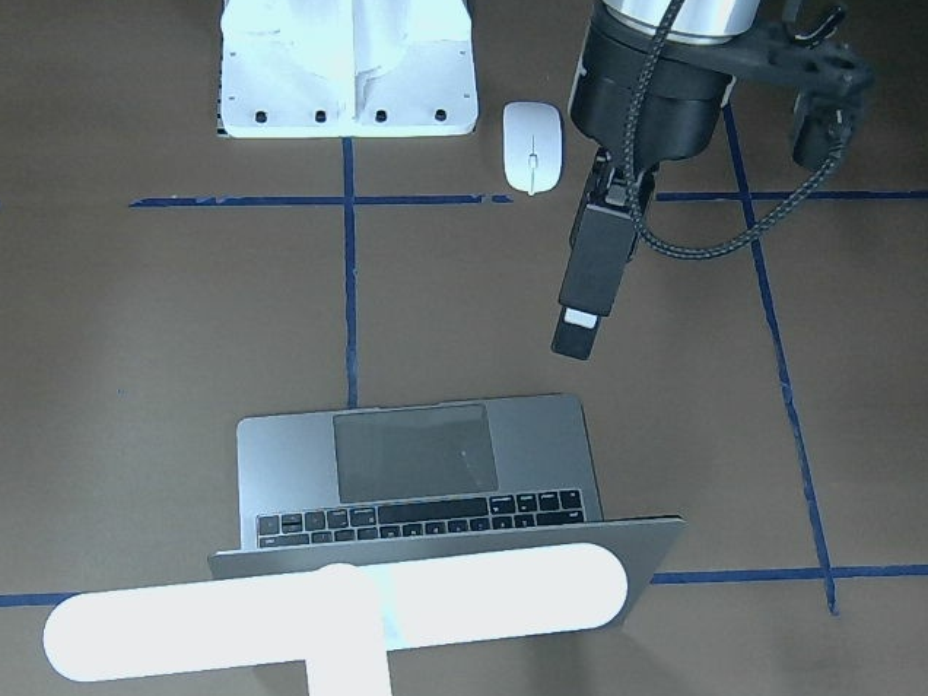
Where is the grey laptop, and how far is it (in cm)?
(326, 489), 86.0 cm
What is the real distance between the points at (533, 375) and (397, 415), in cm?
13.1
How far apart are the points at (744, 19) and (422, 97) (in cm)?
62.2
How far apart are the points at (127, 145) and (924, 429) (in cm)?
81.6
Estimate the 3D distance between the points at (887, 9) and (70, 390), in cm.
98.2
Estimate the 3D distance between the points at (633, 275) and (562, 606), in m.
0.571
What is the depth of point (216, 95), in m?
1.033
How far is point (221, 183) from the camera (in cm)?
100.4
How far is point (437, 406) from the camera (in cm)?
90.2
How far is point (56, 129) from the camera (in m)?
1.019
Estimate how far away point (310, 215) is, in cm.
99.0
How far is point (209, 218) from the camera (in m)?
0.980
